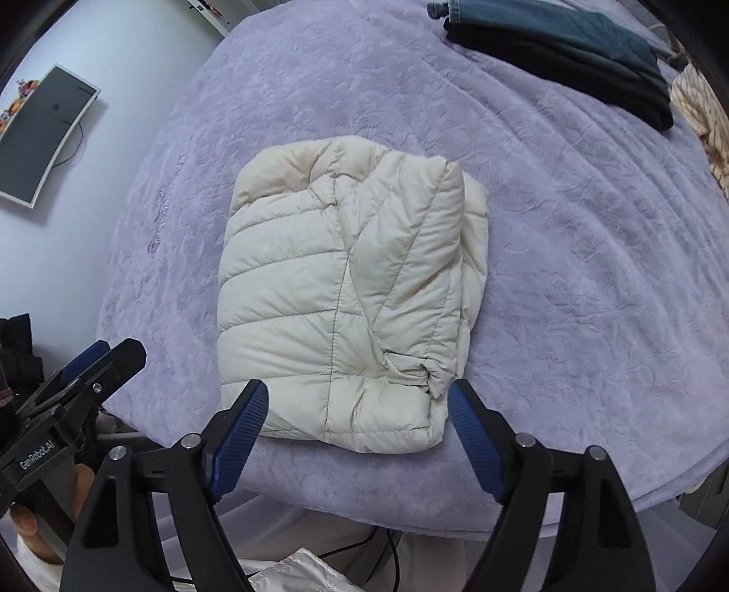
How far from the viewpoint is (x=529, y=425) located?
0.691ft

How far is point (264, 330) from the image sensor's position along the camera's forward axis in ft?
0.753

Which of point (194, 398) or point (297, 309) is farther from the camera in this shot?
point (194, 398)

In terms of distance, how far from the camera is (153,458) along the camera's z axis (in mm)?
61

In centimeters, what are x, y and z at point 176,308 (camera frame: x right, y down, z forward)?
(-31.0, 0.0, 41.1)

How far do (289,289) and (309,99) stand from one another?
15.46 inches

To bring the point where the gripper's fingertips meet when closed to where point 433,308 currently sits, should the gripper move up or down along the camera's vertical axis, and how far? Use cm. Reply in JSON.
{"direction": "up", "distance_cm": 3.6}

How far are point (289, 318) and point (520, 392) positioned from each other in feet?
0.708

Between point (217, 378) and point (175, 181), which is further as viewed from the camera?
point (175, 181)

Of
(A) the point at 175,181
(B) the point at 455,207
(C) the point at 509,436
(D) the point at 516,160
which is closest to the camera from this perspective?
(C) the point at 509,436

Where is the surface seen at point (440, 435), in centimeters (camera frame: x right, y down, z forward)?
(6.1, 9.3, 18.8)

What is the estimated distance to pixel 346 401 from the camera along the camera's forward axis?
0.203 metres

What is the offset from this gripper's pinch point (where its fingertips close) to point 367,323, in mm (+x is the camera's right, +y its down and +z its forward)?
(5, -25, 86)

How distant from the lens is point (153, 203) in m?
0.513

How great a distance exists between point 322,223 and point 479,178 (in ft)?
0.611

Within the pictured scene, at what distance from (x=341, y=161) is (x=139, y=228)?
1.920 ft

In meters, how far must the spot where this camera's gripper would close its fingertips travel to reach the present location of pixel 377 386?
0.081

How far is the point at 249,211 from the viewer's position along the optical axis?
0.908 ft

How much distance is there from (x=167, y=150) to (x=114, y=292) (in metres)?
0.411

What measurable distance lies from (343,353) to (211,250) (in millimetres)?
299

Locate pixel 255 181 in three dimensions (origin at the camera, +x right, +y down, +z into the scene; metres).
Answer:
(-0.115, -0.143, 0.281)

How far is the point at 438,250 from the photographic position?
0.204 meters

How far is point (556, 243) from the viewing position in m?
0.236

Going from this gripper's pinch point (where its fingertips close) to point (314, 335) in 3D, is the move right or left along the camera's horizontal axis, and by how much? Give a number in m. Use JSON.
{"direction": "left", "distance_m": 0.036}

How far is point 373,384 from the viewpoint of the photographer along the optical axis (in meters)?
0.209

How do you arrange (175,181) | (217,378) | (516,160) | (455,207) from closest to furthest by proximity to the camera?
1. (455,207)
2. (516,160)
3. (217,378)
4. (175,181)

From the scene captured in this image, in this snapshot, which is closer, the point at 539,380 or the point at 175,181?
the point at 539,380
